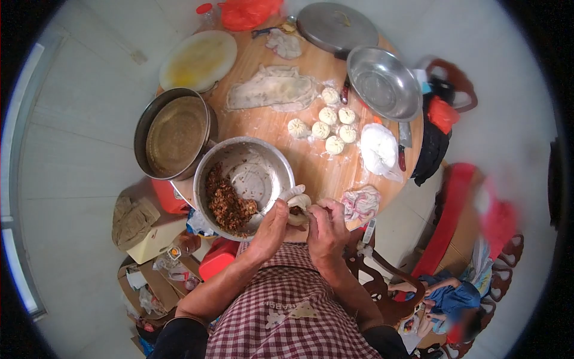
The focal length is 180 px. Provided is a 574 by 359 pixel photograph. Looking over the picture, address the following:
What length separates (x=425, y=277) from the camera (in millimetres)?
956

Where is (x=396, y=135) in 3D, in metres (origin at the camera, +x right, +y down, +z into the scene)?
(0.502, -0.208, 0.662)

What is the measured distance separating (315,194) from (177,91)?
0.722 m

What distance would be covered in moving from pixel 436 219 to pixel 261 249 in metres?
1.765

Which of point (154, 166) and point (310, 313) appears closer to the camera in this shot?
point (310, 313)

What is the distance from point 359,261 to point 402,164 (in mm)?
594

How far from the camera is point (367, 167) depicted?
0.665m

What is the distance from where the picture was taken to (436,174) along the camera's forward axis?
1213 millimetres

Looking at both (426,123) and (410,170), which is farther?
(426,123)

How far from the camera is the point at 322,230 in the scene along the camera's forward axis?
1.018ft

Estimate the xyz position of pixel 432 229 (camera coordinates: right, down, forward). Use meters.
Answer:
(1.335, 0.402, 1.168)

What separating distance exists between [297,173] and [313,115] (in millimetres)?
239

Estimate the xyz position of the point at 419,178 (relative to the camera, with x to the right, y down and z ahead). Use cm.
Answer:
(89.6, -3.0, 94.6)

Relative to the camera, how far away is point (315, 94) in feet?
2.203

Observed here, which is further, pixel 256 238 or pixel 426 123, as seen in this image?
pixel 426 123

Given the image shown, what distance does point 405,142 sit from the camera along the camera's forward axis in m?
0.657

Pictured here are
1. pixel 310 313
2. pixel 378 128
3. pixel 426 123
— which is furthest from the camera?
pixel 426 123

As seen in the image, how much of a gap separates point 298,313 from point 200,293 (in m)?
0.197

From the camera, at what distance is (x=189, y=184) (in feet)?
2.191

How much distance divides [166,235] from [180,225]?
160 mm

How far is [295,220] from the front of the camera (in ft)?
1.165

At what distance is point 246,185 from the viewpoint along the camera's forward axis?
0.673 meters

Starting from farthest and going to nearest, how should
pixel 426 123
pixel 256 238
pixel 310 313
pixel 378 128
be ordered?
pixel 426 123
pixel 378 128
pixel 256 238
pixel 310 313
